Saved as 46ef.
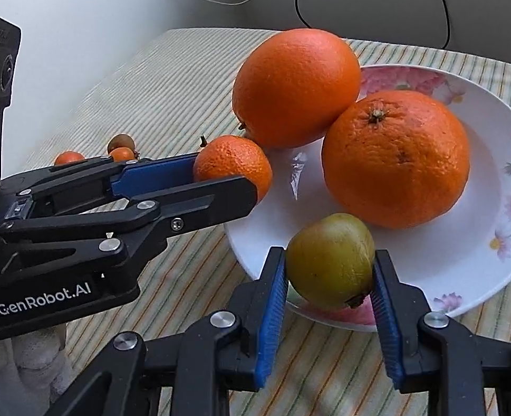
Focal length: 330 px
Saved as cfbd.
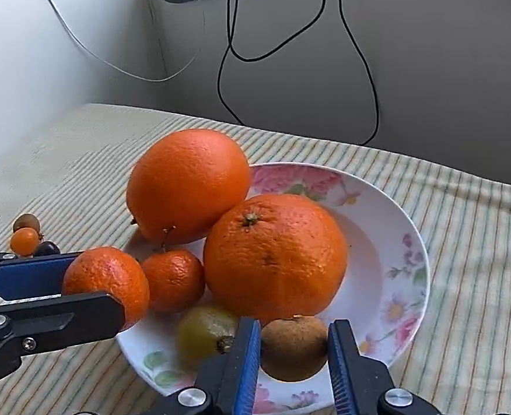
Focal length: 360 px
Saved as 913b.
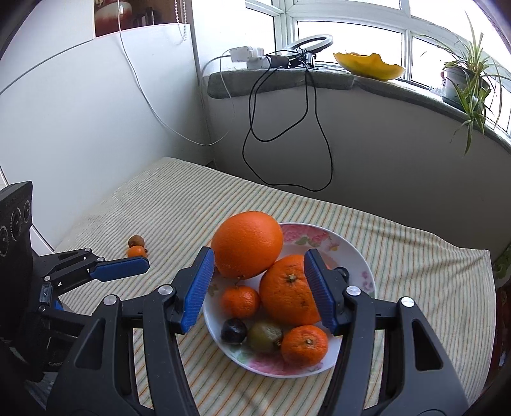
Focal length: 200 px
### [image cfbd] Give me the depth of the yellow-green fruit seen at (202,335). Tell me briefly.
14.9 cm.

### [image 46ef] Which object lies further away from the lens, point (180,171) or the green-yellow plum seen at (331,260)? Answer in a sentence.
It would be point (180,171).

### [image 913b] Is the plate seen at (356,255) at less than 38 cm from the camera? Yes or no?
yes

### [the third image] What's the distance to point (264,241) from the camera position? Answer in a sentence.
I'd estimate 16.9 cm.

